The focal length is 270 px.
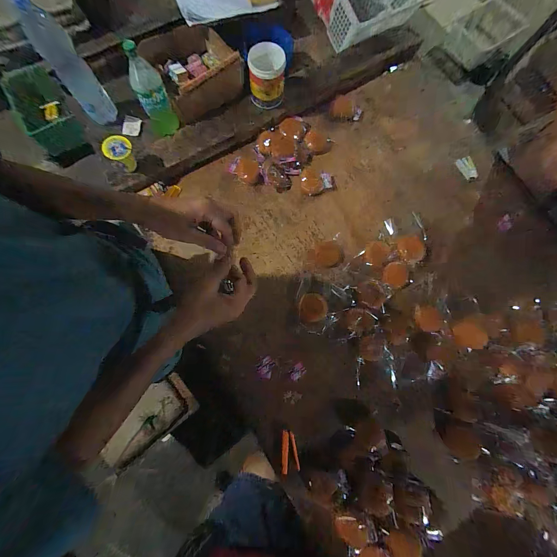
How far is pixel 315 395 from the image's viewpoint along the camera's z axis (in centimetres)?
78.2

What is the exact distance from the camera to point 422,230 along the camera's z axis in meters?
0.852

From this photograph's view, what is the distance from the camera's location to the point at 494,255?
37.82 inches

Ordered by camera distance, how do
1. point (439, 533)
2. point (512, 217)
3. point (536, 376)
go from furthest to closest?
point (512, 217) → point (536, 376) → point (439, 533)

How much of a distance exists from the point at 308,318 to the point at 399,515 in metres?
0.513

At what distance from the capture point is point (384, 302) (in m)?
0.802

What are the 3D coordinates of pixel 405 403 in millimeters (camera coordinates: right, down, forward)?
(353, 347, 740)

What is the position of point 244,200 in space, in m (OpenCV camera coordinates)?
(-0.109, -0.253, 0.864)

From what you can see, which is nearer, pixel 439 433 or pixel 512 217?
pixel 439 433

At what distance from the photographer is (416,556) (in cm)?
60.9

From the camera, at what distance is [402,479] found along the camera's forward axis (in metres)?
0.666

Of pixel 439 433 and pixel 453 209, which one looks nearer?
pixel 439 433

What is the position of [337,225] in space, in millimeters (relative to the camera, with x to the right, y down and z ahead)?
(193, -173, 871)

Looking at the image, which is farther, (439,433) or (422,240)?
(422,240)

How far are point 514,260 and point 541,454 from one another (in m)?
0.591

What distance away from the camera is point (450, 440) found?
72.1 cm

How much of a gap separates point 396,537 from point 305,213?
876mm

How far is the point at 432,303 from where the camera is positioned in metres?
0.803

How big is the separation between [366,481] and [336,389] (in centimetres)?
21.8

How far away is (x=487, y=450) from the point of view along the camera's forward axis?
70.4 centimetres

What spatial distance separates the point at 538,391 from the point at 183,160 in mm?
1234

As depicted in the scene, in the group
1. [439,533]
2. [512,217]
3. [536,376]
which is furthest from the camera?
[512,217]

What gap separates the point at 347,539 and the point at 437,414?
1.263 ft
